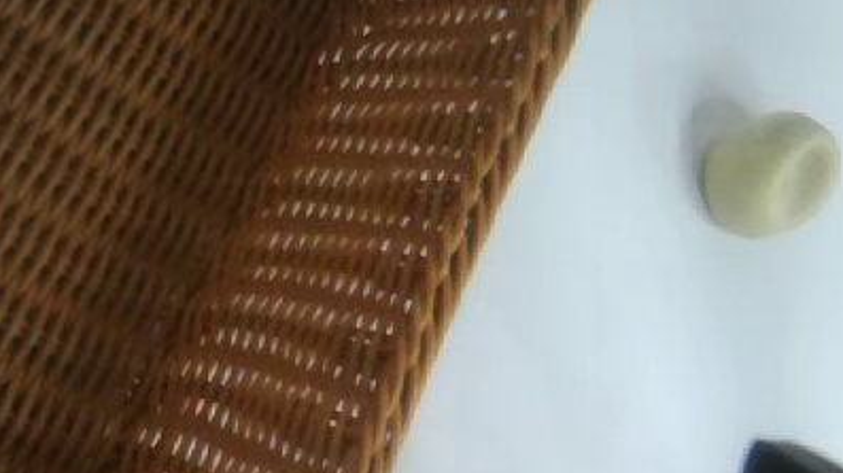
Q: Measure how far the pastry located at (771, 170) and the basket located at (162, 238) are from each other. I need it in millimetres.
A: I get 278 mm.
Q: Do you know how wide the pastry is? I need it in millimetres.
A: It measures about 59 mm.
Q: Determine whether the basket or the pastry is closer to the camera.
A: Looks like the basket.
